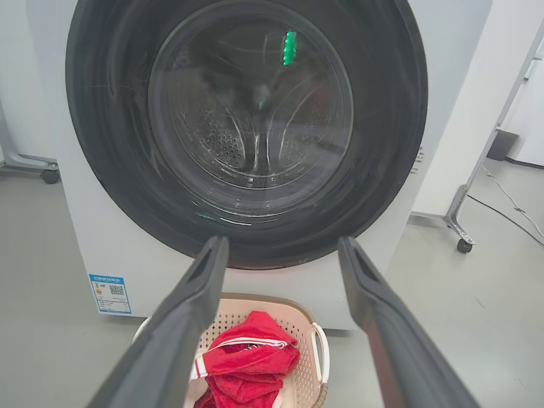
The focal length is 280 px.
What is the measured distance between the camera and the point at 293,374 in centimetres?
43.2

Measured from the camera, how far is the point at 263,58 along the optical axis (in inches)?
15.60

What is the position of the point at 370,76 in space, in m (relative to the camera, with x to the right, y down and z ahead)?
(0.129, -0.166, 0.358)

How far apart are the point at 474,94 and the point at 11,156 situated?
1.629m

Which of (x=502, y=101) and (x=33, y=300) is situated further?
(x=502, y=101)

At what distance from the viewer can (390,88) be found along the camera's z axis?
1.168 feet

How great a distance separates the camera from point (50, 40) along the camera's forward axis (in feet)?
1.156

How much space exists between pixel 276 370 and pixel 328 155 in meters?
0.347

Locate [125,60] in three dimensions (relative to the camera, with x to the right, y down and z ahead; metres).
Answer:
(-0.189, -0.186, 0.373)

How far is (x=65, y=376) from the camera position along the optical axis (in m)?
0.434

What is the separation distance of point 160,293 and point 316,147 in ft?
1.329

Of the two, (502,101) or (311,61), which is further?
(502,101)

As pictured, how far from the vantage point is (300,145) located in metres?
0.445

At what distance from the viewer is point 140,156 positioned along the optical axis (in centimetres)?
42.4

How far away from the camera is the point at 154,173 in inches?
17.23

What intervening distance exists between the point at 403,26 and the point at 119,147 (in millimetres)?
403

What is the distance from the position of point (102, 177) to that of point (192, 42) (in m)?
0.232

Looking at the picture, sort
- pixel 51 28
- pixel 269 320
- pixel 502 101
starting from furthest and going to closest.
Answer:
1. pixel 502 101
2. pixel 269 320
3. pixel 51 28

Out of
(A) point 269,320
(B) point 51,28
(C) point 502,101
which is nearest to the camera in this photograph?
(B) point 51,28

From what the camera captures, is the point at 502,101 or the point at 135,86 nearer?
the point at 135,86

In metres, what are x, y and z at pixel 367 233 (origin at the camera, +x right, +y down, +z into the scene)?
(0.171, 0.053, 0.483)

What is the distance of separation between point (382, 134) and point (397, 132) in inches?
0.76

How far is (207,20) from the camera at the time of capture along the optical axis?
1.198 feet
